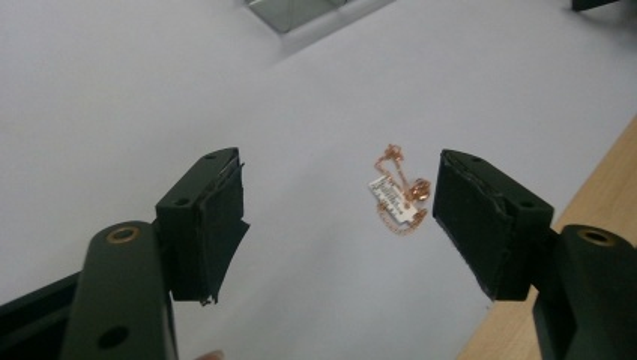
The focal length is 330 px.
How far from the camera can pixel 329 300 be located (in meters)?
0.162

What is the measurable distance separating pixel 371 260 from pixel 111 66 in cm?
20.7

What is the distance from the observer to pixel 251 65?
0.763ft

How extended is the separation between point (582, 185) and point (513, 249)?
0.656 feet

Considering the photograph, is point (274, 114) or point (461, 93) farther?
point (461, 93)

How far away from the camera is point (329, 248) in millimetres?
175

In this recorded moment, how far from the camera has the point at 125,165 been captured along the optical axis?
18.1cm

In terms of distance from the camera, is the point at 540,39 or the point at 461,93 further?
the point at 540,39

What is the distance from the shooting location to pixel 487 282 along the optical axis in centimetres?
8.3

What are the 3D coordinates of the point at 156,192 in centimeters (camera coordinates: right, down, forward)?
(-8.8, 0.7, 17.7)

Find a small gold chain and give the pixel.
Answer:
(398, 194)

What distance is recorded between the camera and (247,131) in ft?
0.670

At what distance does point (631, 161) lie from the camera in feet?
0.814

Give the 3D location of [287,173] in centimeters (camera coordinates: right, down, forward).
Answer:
(-1.8, -0.4, 19.4)

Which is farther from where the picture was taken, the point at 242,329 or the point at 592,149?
the point at 592,149

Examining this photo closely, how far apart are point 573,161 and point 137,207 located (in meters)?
0.284

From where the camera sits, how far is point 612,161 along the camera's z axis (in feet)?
0.803

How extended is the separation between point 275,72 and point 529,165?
0.617 ft
